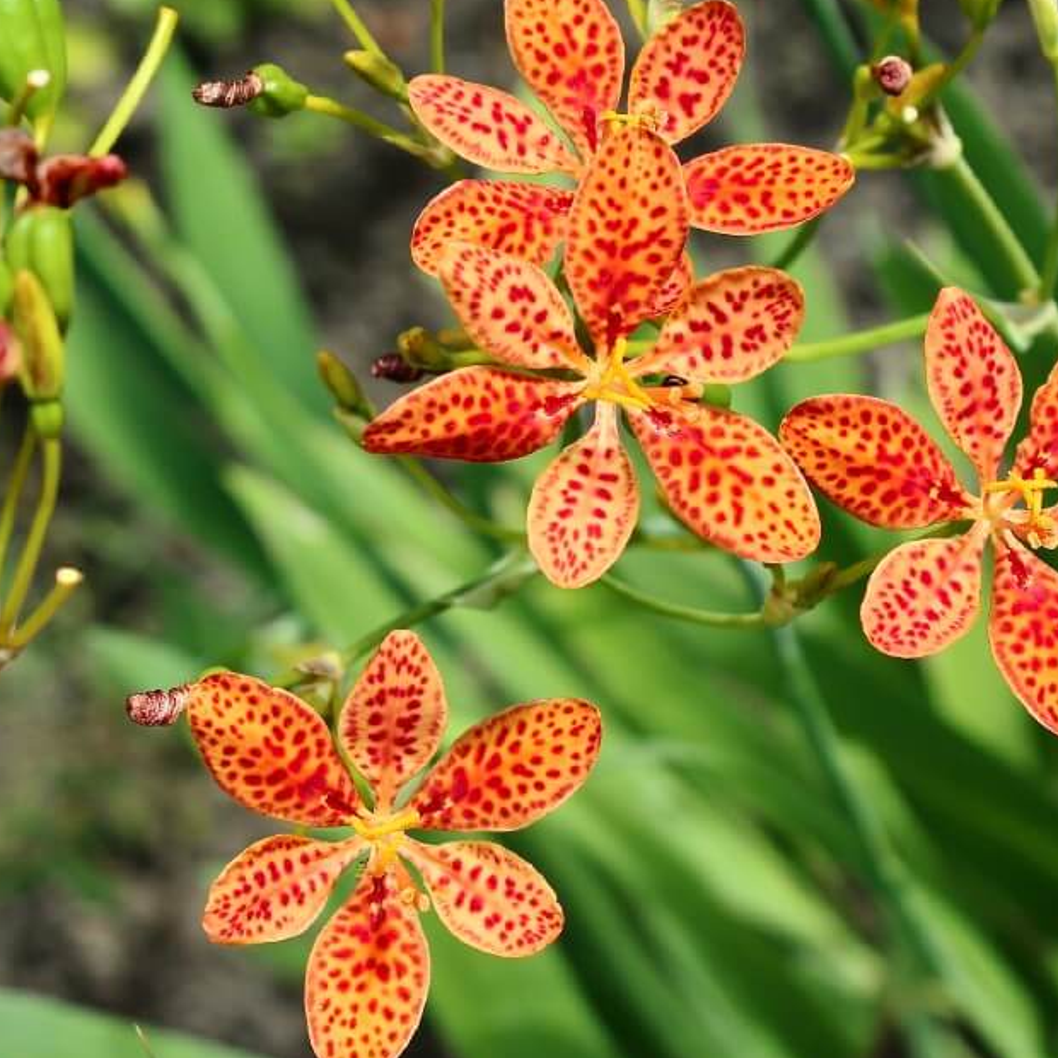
Tell me the distance between the camera and the orange spotted flower at x=613, y=377. No need to be exact. -> approx. 33 cm
narrower than 2 cm, the orange spotted flower at x=613, y=377? -> no
